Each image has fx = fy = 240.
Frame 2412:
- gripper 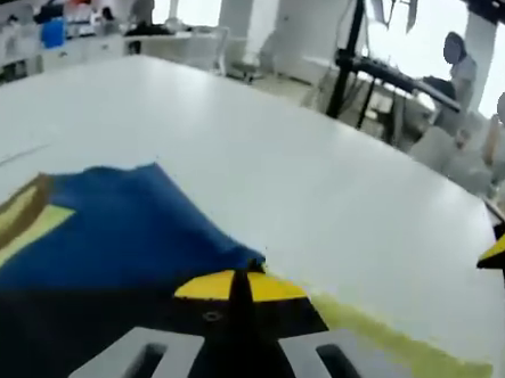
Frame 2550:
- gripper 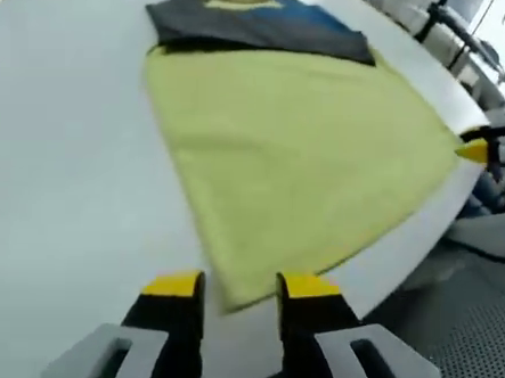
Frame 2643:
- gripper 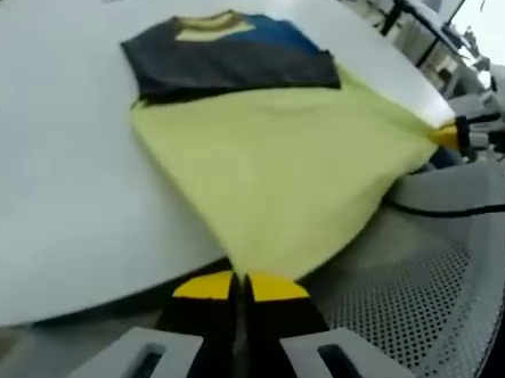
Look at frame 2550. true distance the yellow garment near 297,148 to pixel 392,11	4.903 m
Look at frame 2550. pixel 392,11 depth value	2.948 m
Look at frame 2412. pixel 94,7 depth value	3.614 m
